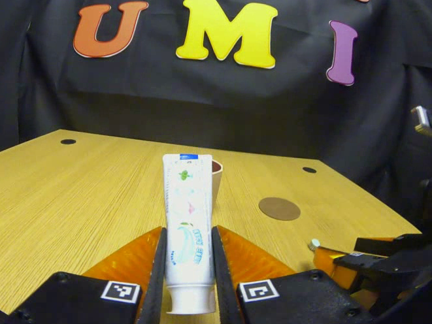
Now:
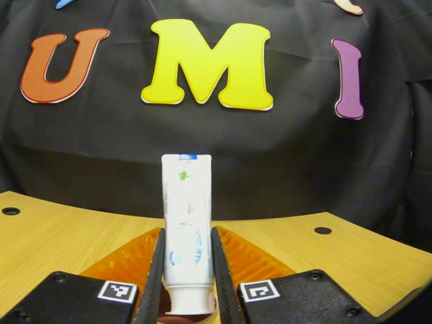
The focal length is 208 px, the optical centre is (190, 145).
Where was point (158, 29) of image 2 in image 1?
[189, 5]
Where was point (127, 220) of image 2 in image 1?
[161, 144]
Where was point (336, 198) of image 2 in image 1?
[326, 148]
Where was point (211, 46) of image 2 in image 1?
[230, 19]
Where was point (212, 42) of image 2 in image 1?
[230, 16]
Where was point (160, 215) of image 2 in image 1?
[185, 141]
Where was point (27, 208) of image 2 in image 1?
[82, 137]
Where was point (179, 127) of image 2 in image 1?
[204, 76]
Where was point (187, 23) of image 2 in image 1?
[211, 1]
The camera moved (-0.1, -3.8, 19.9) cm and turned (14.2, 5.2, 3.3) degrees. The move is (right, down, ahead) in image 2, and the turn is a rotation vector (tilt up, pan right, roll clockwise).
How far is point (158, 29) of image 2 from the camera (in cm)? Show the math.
Same point in image 1: (189, 5)
Lens distortion: too large to triangulate
Depth by eye ≈ 49.7 cm
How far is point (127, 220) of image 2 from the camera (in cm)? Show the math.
Same point in image 1: (161, 144)
Lens distortion: too large to triangulate
Depth by eye ≈ 47.1 cm
